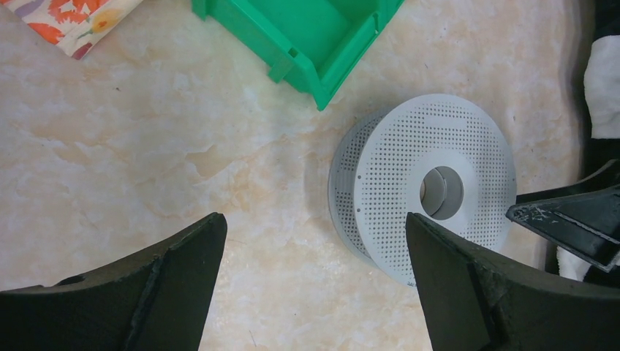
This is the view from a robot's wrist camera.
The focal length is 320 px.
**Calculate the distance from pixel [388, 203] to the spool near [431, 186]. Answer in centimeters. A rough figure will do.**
10

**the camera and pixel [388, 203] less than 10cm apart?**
No.

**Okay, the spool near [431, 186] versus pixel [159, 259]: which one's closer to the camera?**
pixel [159, 259]

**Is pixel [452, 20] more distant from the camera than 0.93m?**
No.

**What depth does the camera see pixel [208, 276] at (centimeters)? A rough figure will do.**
12

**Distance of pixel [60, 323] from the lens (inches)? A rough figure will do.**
2

